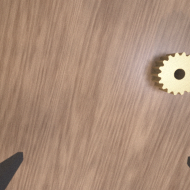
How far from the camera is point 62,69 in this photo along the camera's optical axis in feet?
0.59

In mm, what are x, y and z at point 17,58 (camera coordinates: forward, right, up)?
(178, -81, 38)

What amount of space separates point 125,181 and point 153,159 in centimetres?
4.2

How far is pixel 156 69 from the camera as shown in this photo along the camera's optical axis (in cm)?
17.3

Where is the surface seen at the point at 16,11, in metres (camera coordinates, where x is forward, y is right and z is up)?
(0.170, -0.078, 0.083)

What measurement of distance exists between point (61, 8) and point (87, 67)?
6.3 centimetres

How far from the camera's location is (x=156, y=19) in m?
0.18

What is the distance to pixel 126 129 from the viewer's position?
0.20 m

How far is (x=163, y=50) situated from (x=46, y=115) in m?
0.14

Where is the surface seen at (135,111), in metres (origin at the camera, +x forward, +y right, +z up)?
(0.192, 0.044, -0.019)

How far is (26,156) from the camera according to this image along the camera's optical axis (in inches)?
7.75

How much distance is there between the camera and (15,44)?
17.5 cm

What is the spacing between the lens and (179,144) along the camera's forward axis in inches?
7.91

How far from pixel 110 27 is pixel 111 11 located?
0.050 ft

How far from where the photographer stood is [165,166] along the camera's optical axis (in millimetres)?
205

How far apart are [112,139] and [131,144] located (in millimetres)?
22

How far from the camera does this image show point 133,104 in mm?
191

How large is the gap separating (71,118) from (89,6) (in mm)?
117
